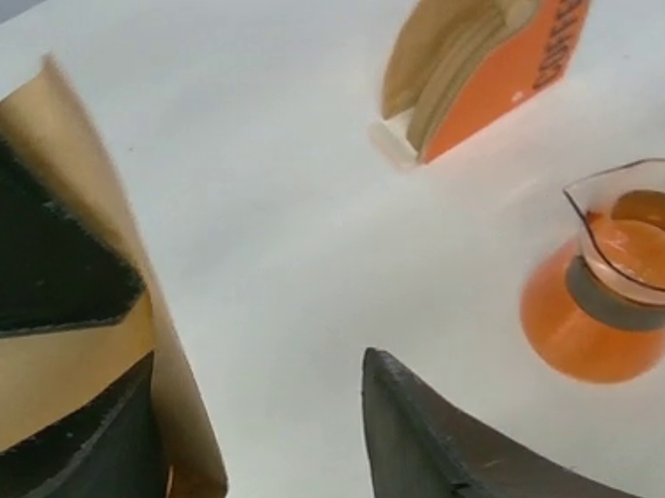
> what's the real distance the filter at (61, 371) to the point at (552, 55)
about 44.4 cm
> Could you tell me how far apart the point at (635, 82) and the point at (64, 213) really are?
about 49.6 cm
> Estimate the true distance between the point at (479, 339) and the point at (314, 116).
about 21.2 cm
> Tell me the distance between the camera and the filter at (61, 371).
about 13.8 cm
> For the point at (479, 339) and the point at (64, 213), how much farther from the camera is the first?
about 31.8 cm
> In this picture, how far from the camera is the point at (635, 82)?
about 53.3 cm
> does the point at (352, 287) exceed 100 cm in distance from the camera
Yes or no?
no
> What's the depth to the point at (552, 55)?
about 49.8 cm
